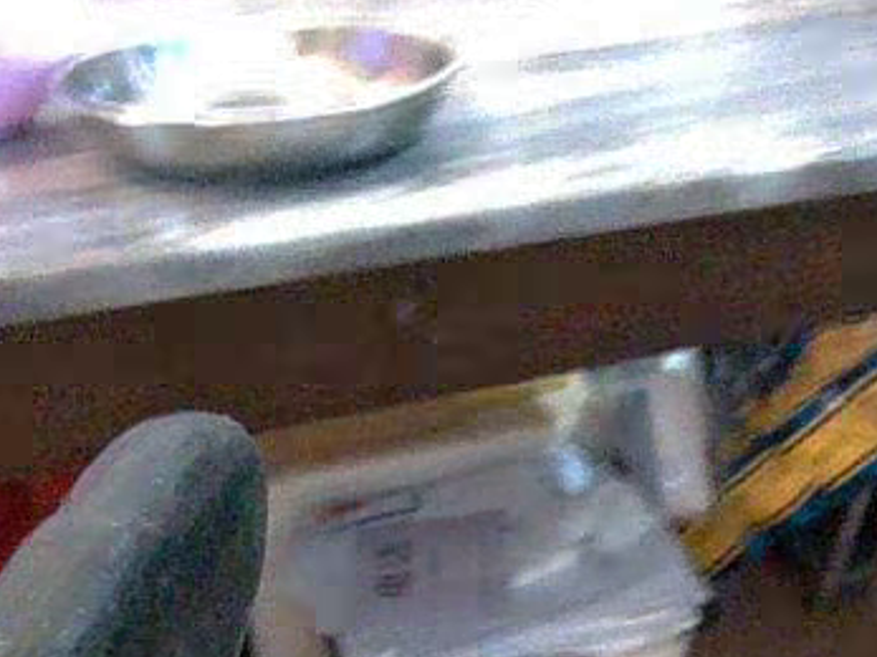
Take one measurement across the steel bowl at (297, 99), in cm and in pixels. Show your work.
Real size ~ 13.6 cm
Endpoints: (69, 107), (443, 95)
Size in pixels = sqrt((443 - 69)**2 + (107 - 95)**2) = 374 px
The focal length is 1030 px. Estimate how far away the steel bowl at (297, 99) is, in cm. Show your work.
Distance = focal length * real size / size in pixels = 1030 * 13.6 / 374 = 37.5 cm
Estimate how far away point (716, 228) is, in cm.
42.2
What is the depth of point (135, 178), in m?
0.385
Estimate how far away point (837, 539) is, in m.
1.108
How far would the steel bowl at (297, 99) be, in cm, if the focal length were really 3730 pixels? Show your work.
Distance = focal length * real size / size in pixels = 3730 * 13.6 / 374 = 135.6 cm
